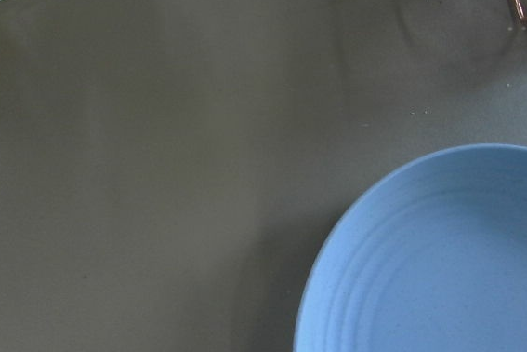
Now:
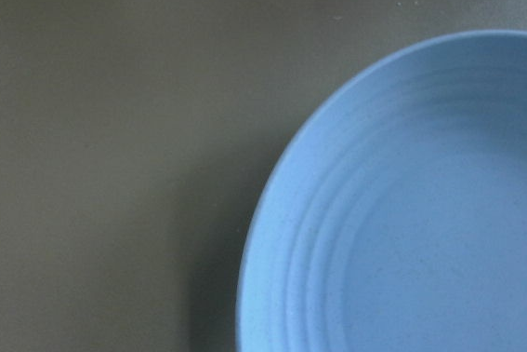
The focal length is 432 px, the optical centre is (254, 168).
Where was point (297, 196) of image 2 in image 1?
[335, 268]
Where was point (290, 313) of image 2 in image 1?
out of view
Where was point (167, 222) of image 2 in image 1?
[234, 283]
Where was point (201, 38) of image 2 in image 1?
[260, 140]
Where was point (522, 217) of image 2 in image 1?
[512, 285]
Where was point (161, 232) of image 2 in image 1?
[229, 291]
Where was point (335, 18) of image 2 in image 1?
[362, 124]
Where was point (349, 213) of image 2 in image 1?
[374, 280]
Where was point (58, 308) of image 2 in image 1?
[151, 349]
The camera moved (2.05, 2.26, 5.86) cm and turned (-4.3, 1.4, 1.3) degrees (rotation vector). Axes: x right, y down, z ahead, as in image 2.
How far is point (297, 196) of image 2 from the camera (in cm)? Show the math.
Match in image 1: (335, 268)
Lens distortion: small
Without the rotation = (335, 268) rotated by (4.3, -1.4, -1.3) degrees = (325, 232)
Shift in y = 232 - 196 = 36 px
Pixels from centre = 232 - 168 = 64 px
Depth = (focal length × move down - pixels from centre × move ahead) / shift = (432 × 2.26 - 64 × 5.86) / 36 = (976.32 - 375.04) / 36 = 601.28 / 36 = 16.7 cm
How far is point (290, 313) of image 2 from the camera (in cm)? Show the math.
Match in image 1: out of view, so can't triangulate
Depth ≈ 17.1 cm
